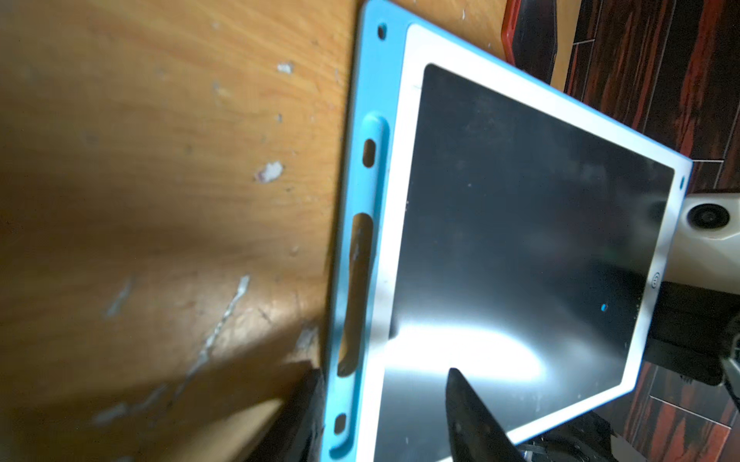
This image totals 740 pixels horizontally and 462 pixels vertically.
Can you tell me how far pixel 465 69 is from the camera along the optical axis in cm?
10.4

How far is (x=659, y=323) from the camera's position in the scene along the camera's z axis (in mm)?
217

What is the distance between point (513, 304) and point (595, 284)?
0.252 ft

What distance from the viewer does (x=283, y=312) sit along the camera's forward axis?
7.9 cm

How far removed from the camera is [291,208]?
7.6 centimetres

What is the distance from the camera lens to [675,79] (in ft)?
1.627

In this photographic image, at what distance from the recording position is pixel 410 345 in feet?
0.358

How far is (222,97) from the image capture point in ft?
0.194

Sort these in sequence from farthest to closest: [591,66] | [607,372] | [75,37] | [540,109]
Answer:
[591,66], [607,372], [540,109], [75,37]

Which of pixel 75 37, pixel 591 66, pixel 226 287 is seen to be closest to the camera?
pixel 75 37

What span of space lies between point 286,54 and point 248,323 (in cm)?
6.8

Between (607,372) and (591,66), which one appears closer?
(607,372)

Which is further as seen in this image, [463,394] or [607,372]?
[607,372]

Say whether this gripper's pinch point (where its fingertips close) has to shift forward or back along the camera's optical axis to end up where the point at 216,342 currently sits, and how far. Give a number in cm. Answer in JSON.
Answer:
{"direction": "back", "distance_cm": 3.1}

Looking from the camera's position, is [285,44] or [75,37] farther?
[285,44]

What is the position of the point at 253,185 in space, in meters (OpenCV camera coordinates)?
(-0.032, -0.012, 0.067)

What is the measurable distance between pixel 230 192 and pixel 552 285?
0.539 ft

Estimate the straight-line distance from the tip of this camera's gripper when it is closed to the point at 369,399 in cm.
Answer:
1.4

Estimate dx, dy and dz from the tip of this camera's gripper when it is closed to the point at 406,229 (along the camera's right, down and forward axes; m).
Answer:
(0.010, -0.052, 0.005)

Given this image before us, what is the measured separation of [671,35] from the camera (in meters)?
0.492

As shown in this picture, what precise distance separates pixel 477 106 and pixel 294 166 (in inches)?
3.17

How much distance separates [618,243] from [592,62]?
0.610 m

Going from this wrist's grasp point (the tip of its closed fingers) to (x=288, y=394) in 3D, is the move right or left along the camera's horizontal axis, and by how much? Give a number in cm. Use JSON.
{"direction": "left", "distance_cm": 3.0}

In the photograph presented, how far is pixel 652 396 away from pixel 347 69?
874 millimetres

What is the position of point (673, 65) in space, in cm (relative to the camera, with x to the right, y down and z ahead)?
(56.4, -30.3, 49.5)

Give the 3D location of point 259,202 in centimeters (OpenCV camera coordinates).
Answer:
(-3.1, -0.8, 6.9)

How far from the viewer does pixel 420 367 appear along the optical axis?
11.4cm
